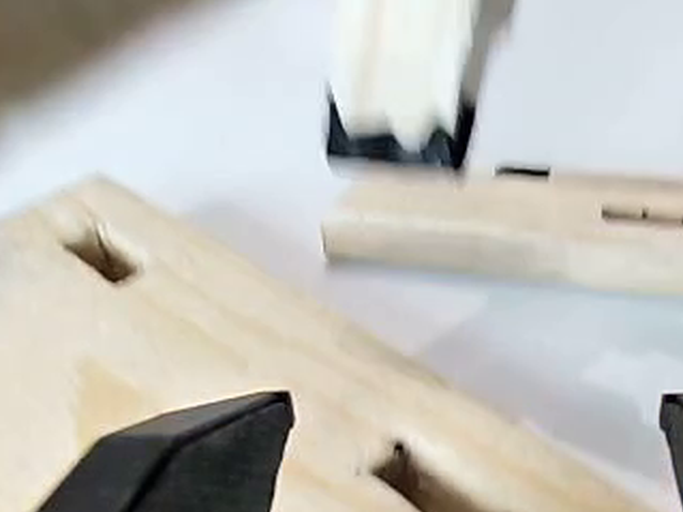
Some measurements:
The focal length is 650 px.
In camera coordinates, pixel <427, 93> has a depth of 152mm.
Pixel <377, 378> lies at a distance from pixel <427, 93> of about 68mm.
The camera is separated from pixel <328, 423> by 152mm.
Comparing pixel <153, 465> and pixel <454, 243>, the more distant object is pixel <454, 243>.
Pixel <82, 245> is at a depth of 234mm.
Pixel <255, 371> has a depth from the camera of 170mm.
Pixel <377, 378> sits 161mm from the camera.
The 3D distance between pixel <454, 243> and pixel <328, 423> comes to 90mm.
